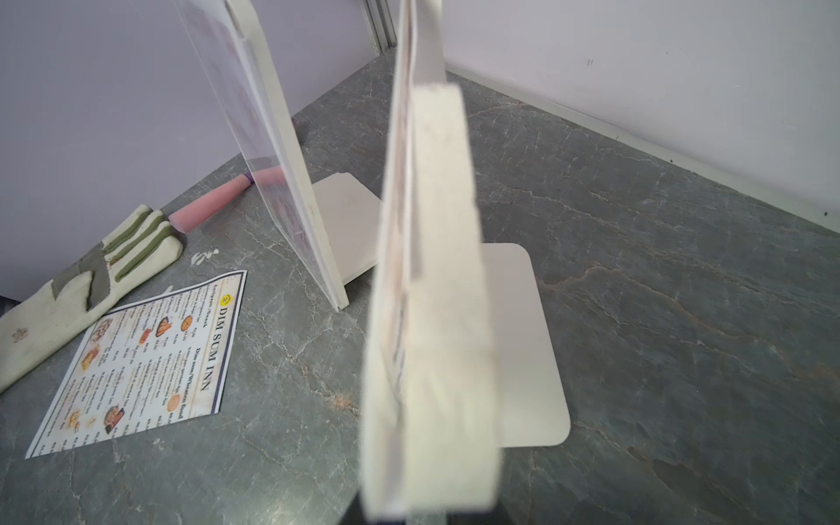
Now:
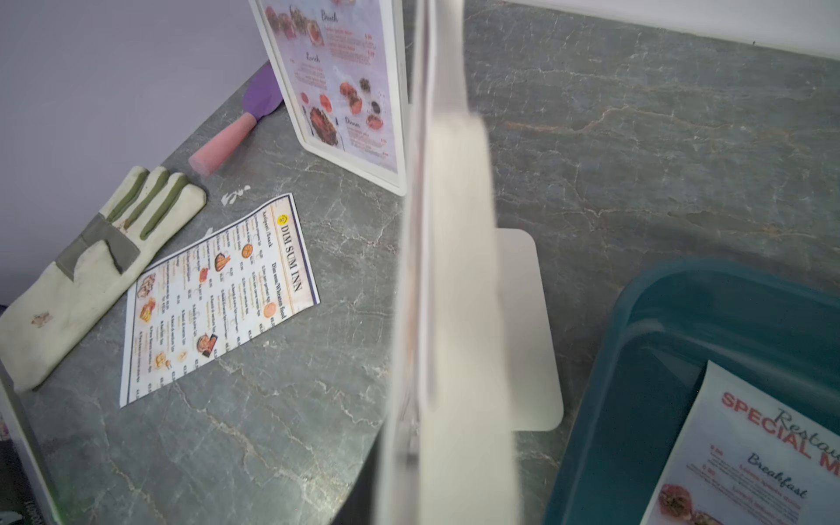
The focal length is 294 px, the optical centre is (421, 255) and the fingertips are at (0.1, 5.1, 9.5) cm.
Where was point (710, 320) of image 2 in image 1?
out of view
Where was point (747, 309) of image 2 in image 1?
out of view
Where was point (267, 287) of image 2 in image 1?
[182, 374]
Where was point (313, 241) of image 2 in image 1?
[242, 334]
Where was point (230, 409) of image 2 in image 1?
[97, 507]
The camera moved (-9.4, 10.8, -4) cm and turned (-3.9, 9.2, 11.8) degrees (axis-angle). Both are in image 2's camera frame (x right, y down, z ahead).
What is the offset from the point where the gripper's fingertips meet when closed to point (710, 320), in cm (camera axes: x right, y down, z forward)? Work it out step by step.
In image 1: out of view, so can't triangulate
Depth by eye ≈ 19.6 cm
Right of the camera ≈ 19.3 cm
Down from the camera ≈ 4.1 cm
From the fingertips = (right, down, depth) − fingertips = (19.3, 4.1, 19.6) − (0.1, 5.1, 9.5) = (19.2, -1.0, 10.1) cm
Would the fingertips close on that exact spot? no
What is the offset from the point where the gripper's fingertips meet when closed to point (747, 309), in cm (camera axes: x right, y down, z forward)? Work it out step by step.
In image 1: out of view, so can't triangulate
Depth by eye ≈ 17.7 cm
Right of the camera ≈ 19.6 cm
Down from the camera ≈ 3.1 cm
From the fingertips = (right, down, depth) − fingertips = (19.6, 3.1, 17.7) − (0.1, 5.1, 9.5) = (19.5, -2.0, 8.2) cm
Would the fingertips close on that exact spot? no
